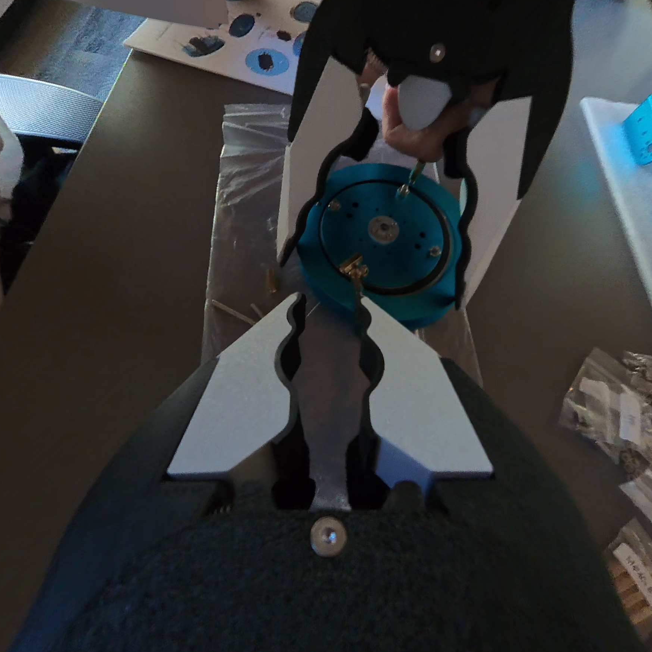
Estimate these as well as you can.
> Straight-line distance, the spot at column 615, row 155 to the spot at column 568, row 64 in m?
Approx. 0.234 m
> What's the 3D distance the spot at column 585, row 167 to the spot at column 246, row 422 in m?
Approx. 0.360 m
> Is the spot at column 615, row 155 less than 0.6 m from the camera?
Yes
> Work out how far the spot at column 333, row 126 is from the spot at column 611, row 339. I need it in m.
Approx. 0.232 m
